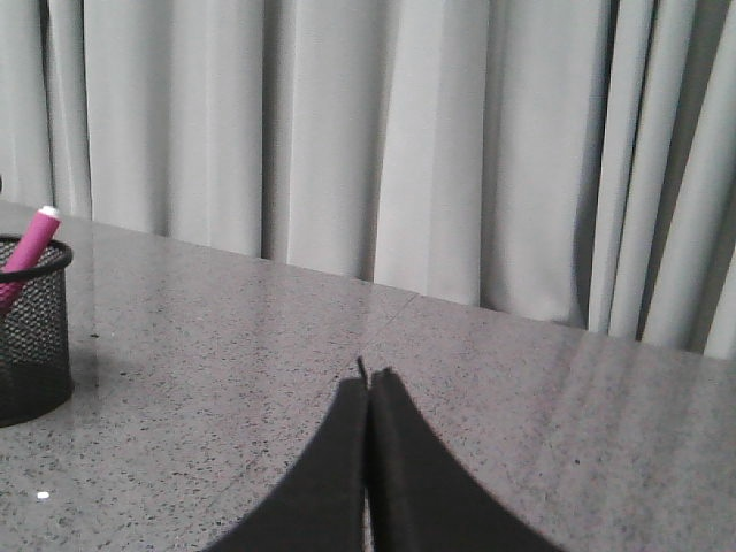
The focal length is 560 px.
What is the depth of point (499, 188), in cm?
62.3
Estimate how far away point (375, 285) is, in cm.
65.3
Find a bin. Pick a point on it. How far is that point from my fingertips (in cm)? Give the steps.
Where the fingertips would meet: at (375, 416), depth: about 11.7 cm
Bin: at (40, 352), depth: about 35.4 cm
Forward = object depth - fingertip depth = 35.4 - 11.7 = 23.7 cm
Right of the fingertips: about -20.7 cm
Down from the fingertips: about 2.3 cm
Total distance = sqrt(forward^2 + right^2 + down^2) = sqrt(23.7^2 + (-20.7)^2 + 2.3^2) = 31.6 cm
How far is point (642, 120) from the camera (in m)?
0.540
